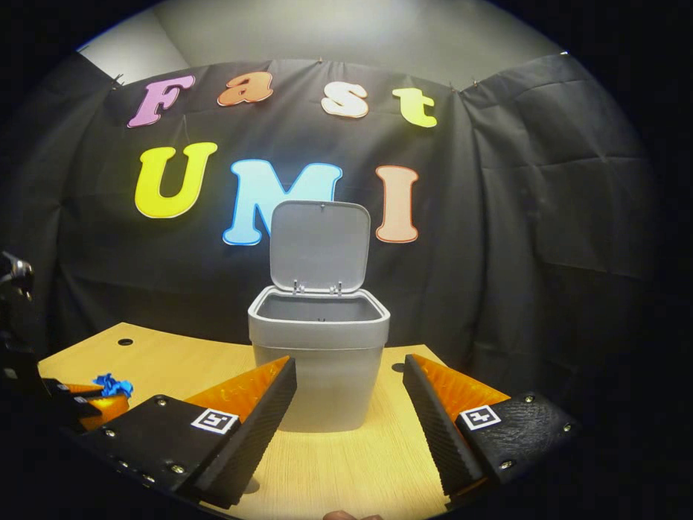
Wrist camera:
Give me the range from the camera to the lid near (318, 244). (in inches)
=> I'd say 17.7 in.
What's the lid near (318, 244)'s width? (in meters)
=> It measures about 0.194 m.
